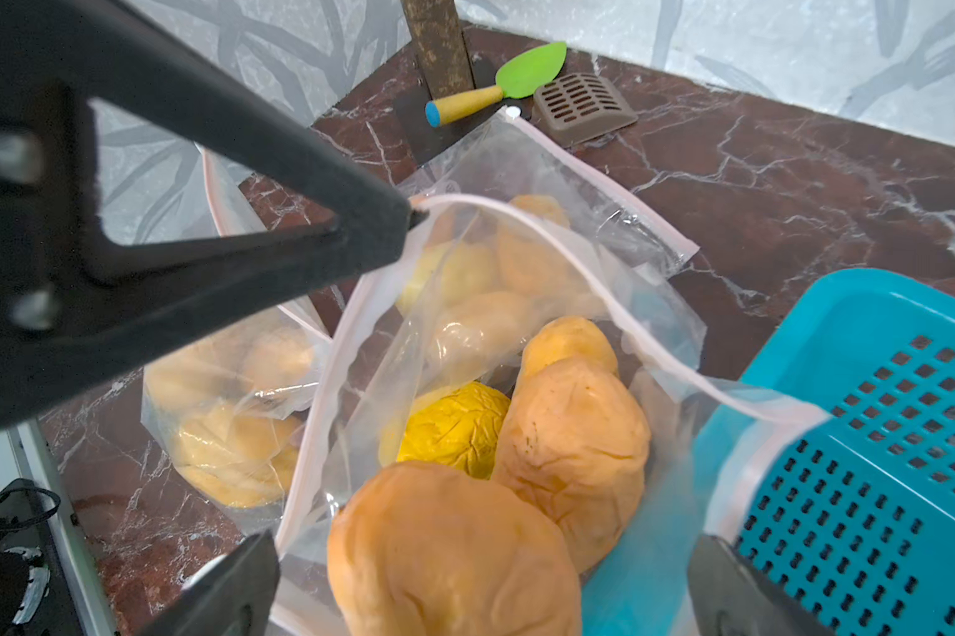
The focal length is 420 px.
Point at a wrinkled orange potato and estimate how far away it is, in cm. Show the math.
Position in the image: (450, 566)
Endpoints: (328, 572), (576, 572)
Span in pixels = 576 - 328 = 248 px
Real span: about 7.5 cm
Distance from the camera = focal length * real span / span in pixels = 420 * 7.5 / 248 = 12.7 cm
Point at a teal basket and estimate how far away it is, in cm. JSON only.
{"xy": [920, 522], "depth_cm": 24.6}
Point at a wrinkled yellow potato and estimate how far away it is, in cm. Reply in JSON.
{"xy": [570, 337], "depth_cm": 22.8}
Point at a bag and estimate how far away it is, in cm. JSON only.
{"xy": [225, 392], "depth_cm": 25.5}
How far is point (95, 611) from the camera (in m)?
0.319
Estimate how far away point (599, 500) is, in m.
0.164
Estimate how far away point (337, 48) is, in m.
0.627
